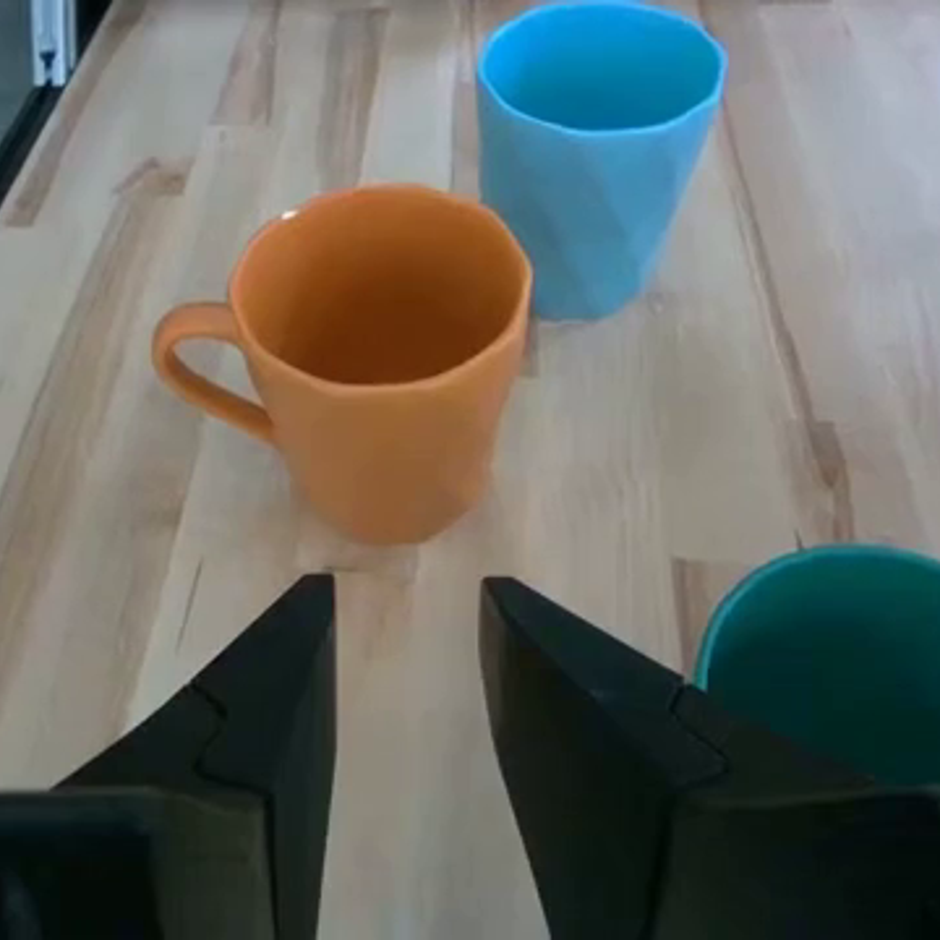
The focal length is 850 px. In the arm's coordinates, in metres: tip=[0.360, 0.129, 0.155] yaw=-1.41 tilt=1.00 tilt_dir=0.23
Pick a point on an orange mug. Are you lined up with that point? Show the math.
Orange mug: pixel (379, 353)
Spot straight below the gripper: (449, 876)
Offset right in the image ≈ -0.012 m
Offset up in the image ≈ 0.167 m
Image right, in the arm's axes = (cos(yaw), sin(yaw)) = (cos(-1.41), sin(-1.41)) = (0.160, -0.987)
Image up, in the arm's axes = (-sin(yaw), cos(yaw)) = (0.987, 0.160)
Move = offset right × image right + offset up × image up = -0.012 × (0.160, -0.987) + 0.167 × (0.987, 0.160) = (0.163, 0.039) m
New position = tip + move = (0.360, 0.129) + (0.163, 0.039) = (0.523, 0.168) m
Length of the move = √(0.163² + 0.039²) = 0.168 m
Lined up (within 0.02 m)? 0.168 ≥ 0.02, so no
